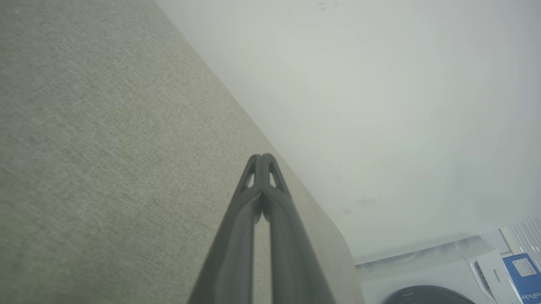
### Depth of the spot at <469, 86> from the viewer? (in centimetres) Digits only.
57.8

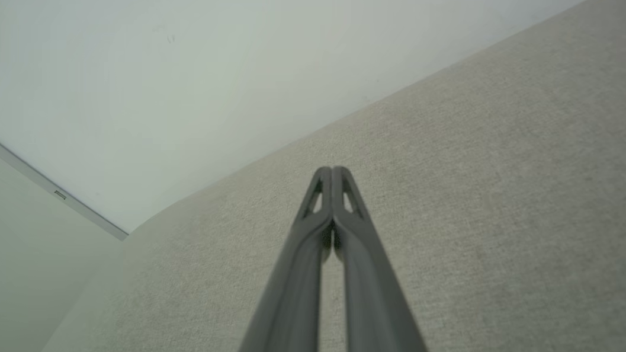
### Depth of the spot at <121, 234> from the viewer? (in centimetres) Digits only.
107.4

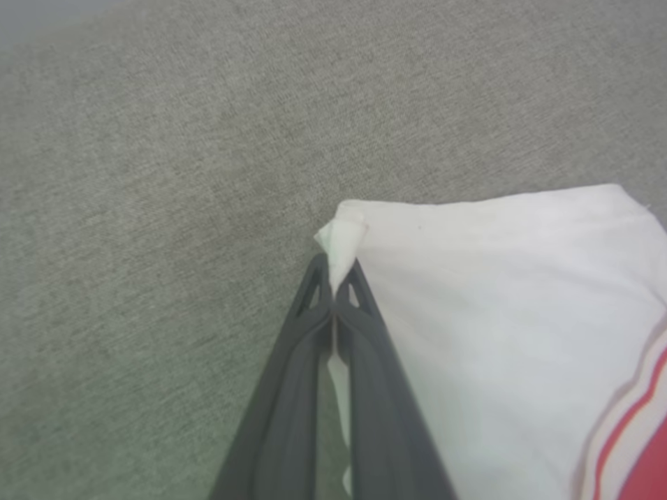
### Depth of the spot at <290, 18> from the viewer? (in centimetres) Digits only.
14.7

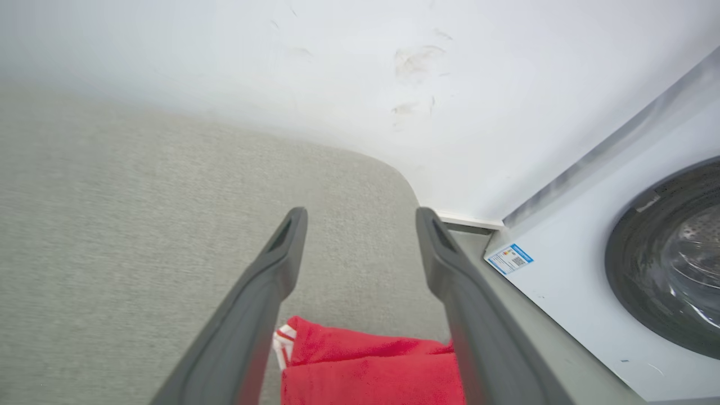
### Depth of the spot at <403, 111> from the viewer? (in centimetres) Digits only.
54.8

